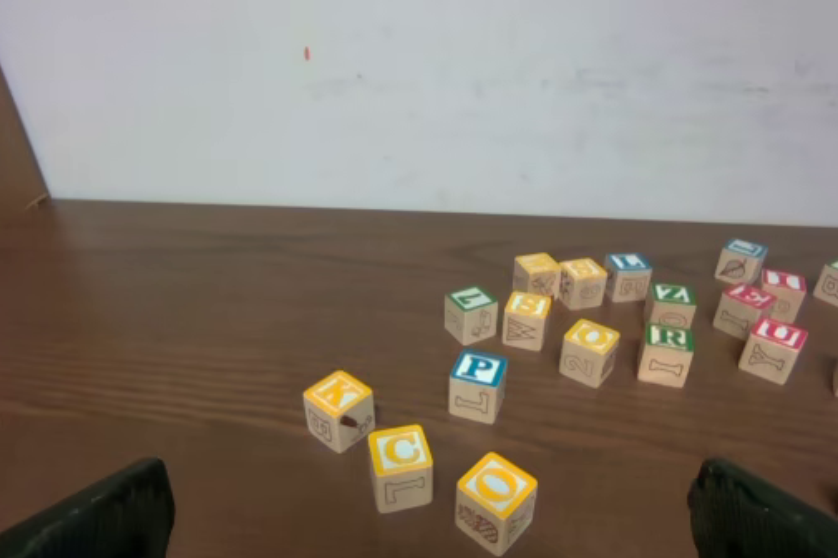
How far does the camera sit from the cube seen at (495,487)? 10.2 inches
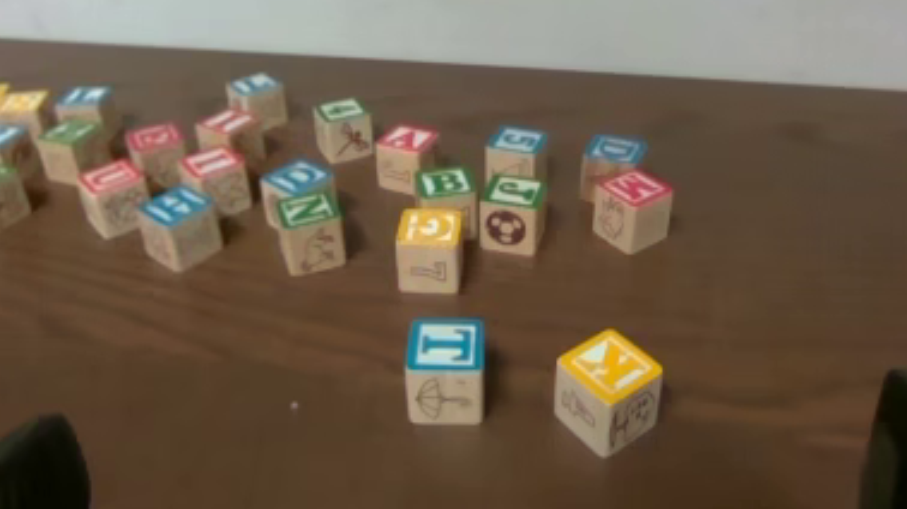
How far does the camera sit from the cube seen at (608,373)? 11.7 inches
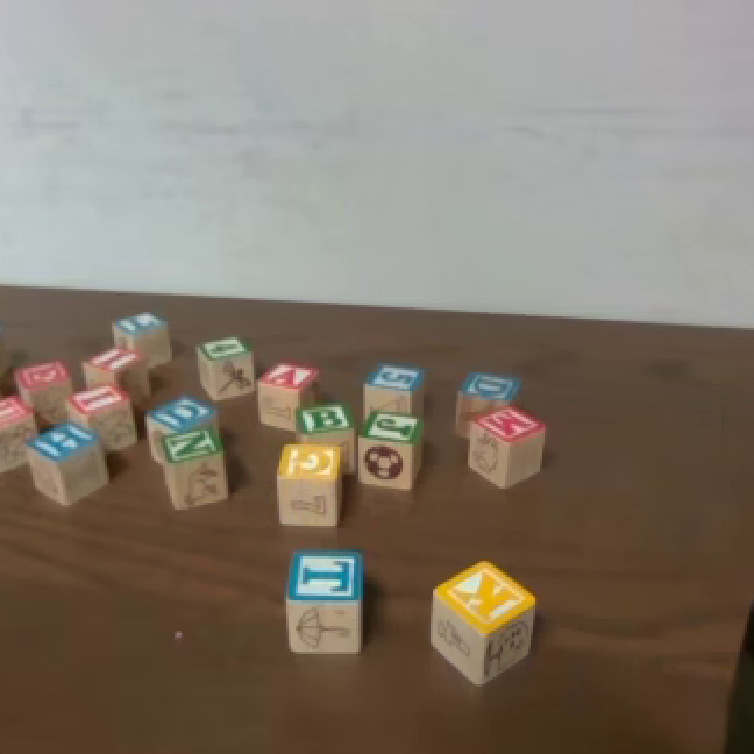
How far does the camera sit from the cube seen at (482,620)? 11.4 inches
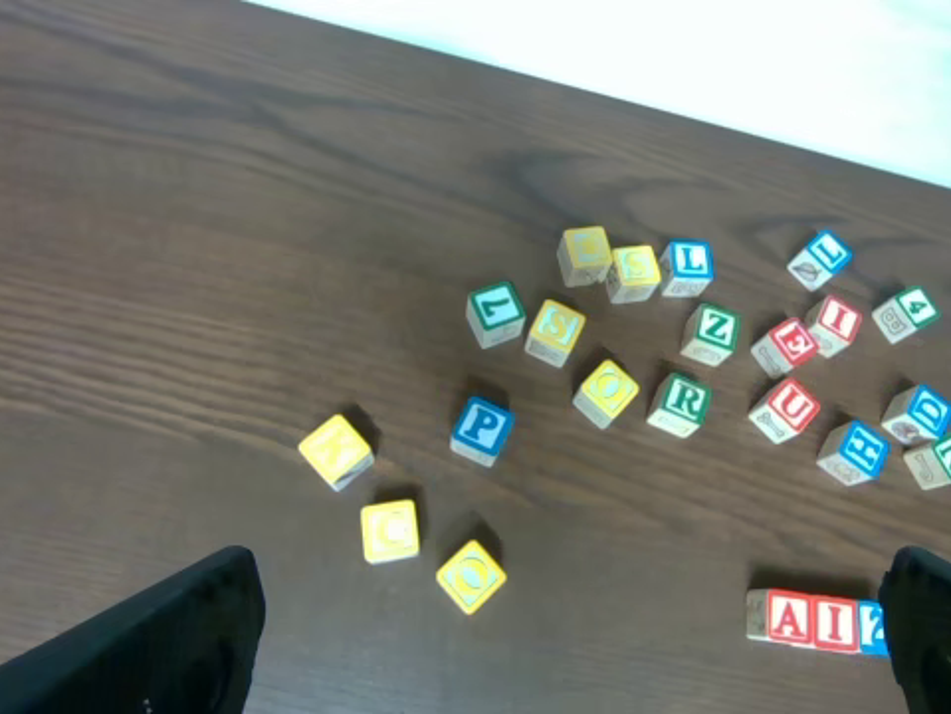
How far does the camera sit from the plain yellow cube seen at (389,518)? 14.4 inches
